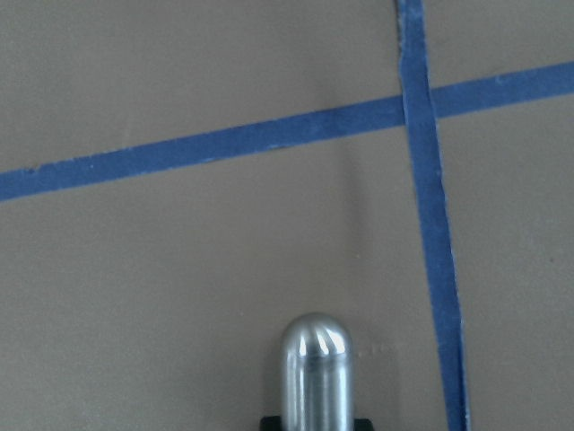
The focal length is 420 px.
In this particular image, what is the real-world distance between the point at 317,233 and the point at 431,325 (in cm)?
5.4

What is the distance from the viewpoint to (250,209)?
0.485 feet

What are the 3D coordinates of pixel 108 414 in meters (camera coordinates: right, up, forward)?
(-0.070, -0.077, 0.164)

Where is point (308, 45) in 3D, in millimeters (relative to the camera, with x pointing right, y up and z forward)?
(7, 57, 138)

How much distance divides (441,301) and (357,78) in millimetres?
83

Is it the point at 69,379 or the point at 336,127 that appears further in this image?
the point at 69,379

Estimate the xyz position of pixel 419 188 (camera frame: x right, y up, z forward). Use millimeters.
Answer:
(45, 10, 144)

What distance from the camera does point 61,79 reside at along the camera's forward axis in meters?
0.144

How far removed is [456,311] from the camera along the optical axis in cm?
15.0

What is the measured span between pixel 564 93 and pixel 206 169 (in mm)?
122

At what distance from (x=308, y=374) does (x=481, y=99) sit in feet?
0.356

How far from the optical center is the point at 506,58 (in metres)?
0.136

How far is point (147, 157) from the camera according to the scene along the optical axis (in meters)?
0.147

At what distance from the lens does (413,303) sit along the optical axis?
150mm

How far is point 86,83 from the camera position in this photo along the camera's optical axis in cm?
14.4

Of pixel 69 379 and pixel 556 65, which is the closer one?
pixel 556 65

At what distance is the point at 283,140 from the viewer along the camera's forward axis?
5.65 inches

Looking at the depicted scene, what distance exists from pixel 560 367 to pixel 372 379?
0.223ft

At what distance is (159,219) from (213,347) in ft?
0.171

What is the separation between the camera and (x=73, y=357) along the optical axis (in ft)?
0.526
